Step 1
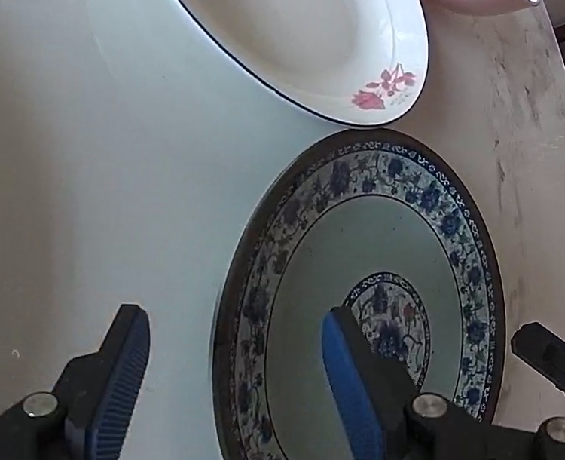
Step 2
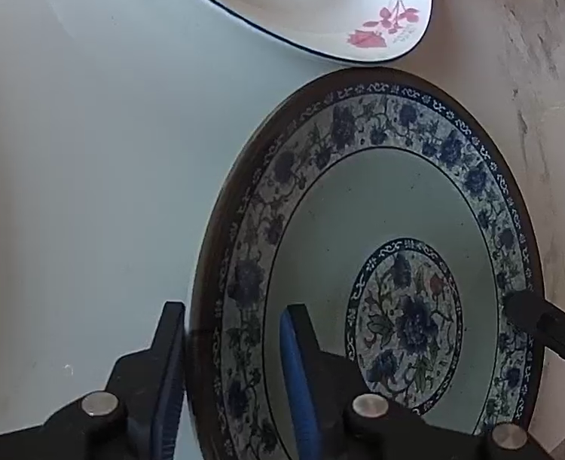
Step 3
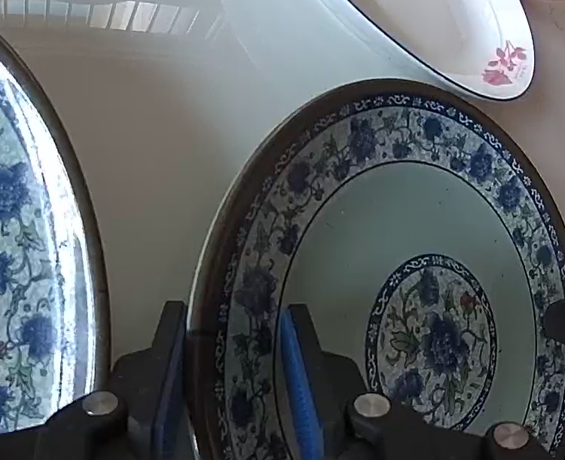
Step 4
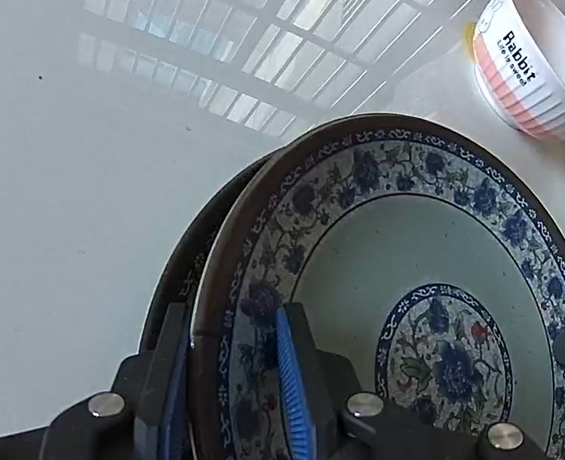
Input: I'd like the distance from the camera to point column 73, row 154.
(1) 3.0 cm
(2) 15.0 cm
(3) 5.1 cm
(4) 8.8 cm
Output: 2
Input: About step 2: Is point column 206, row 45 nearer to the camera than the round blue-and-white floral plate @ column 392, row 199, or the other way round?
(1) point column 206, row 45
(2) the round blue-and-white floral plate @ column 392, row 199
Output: 1
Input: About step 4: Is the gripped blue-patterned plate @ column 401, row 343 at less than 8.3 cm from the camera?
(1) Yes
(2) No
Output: 2
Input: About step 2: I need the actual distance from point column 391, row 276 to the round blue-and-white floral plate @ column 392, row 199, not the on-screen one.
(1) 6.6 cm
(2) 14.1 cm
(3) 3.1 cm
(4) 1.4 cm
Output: 3
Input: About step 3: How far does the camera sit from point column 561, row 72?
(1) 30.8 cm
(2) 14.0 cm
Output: 1
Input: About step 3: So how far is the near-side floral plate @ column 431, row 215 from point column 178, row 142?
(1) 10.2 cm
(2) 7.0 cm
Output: 1
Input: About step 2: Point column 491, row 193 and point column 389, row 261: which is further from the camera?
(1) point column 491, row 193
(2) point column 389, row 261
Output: 1
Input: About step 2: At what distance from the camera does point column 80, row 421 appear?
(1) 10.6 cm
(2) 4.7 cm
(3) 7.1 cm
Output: 3
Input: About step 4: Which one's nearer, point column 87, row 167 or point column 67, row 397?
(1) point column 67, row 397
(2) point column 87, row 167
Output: 1
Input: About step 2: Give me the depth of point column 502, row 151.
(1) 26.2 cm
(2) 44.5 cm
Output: 1
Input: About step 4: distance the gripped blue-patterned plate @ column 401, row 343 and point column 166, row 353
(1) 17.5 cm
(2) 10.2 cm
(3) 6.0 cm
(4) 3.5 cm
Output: 2
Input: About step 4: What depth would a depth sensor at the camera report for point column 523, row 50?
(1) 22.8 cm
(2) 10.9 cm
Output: 1
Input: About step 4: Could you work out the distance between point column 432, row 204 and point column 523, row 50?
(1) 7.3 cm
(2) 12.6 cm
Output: 2
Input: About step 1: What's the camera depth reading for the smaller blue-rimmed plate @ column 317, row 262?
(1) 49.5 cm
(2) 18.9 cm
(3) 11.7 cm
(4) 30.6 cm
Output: 2
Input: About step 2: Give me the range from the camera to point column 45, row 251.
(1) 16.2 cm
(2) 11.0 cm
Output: 2
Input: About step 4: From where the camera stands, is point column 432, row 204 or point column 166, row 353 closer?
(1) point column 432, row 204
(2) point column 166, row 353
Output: 2
